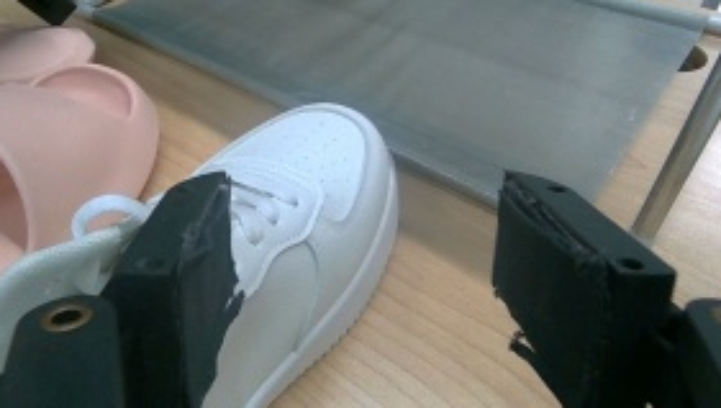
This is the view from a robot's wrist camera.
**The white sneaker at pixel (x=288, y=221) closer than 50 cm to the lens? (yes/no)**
yes

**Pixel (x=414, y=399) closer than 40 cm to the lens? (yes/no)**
yes

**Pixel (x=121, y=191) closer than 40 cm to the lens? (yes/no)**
yes

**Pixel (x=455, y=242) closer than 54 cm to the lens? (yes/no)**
yes

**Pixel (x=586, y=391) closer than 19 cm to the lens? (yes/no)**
yes

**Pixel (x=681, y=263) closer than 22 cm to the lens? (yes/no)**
no

